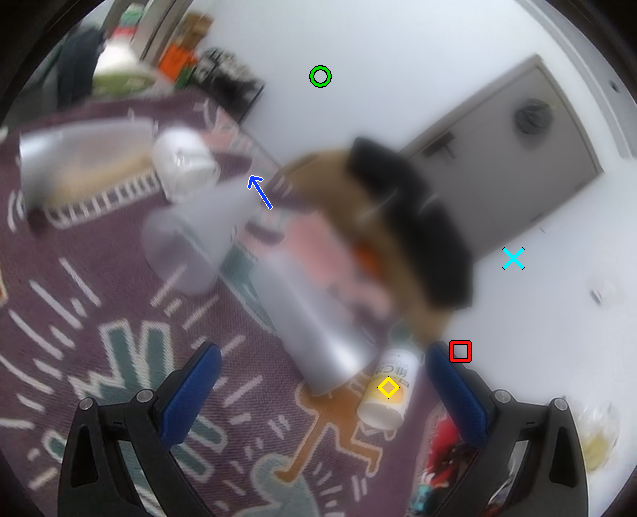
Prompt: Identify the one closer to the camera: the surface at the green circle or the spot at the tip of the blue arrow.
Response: the spot at the tip of the blue arrow

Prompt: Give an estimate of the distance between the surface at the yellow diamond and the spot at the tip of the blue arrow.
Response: 13.8 inches

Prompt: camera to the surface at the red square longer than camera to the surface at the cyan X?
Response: no

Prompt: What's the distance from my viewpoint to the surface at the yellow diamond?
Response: 10.7 inches

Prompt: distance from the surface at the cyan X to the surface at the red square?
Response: 26.8 inches

